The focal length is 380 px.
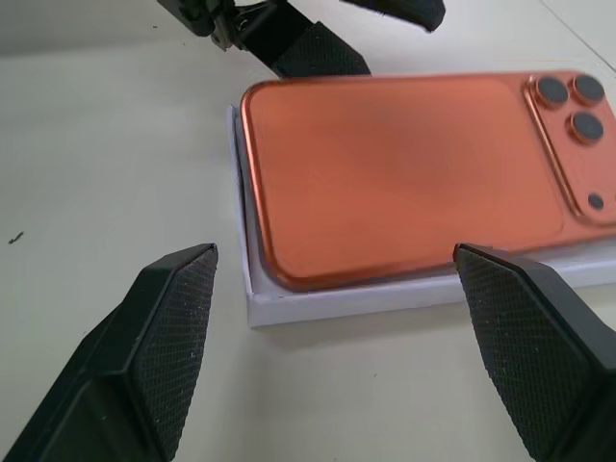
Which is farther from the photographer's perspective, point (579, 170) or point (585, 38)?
point (585, 38)

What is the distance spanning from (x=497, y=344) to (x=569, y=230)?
0.100 metres

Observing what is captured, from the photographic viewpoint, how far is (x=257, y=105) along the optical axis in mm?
141

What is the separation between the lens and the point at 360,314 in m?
0.132

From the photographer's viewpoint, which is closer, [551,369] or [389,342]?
[551,369]

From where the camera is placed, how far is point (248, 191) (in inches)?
5.31

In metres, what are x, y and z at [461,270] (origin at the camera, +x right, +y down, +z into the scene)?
(0.042, 0.011, 0.099)

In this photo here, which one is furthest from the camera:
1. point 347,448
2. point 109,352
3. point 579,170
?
point 579,170

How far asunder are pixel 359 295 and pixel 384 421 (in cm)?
3.9

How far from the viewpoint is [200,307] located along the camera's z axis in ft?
0.290

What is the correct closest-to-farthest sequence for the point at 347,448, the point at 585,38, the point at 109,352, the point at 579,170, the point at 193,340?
the point at 109,352 → the point at 193,340 → the point at 347,448 → the point at 579,170 → the point at 585,38

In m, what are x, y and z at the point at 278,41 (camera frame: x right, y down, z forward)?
(-0.011, -0.081, 0.163)

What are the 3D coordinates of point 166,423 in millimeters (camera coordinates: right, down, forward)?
(-24, 34, 65)

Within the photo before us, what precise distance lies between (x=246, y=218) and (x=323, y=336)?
4.9 centimetres

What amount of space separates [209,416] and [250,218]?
6.4cm

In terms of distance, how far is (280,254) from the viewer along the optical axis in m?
0.123

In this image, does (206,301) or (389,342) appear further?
(389,342)

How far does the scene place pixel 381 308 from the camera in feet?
0.438

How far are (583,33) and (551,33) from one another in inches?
1.03

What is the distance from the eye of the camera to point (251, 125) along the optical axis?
0.452 feet

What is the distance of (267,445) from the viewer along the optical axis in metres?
0.107

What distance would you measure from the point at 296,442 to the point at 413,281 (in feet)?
0.210

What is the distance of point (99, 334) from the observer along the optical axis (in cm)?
6.1
